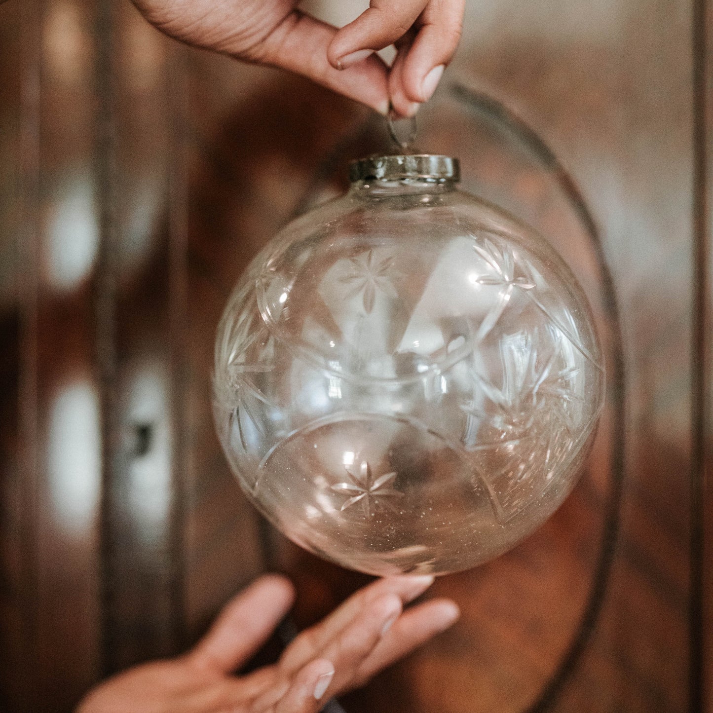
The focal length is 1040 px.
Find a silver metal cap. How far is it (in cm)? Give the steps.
Location: (405, 168)
Opposite edges: (349, 169), (459, 168)
Apparent span = sqrt((459 - 349)**2 + (169 - 168)**2) = 110 px
Real span ~ 3.9 cm
Distance = focal length * real span / apparent span = 1040 * 3.9 / 110 = 36.9 cm
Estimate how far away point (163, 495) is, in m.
0.513
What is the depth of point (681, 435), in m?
0.487
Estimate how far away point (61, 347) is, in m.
0.504
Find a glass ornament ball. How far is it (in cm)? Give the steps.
Location: (408, 374)
Opposite edges: (405, 571), (411, 158)
Apparent span = sqrt((411 - 405)**2 + (571 - 158)**2) = 413 px
Real span ~ 13.3 cm
Distance = focal length * real span / apparent span = 1040 * 13.3 / 413 = 33.5 cm
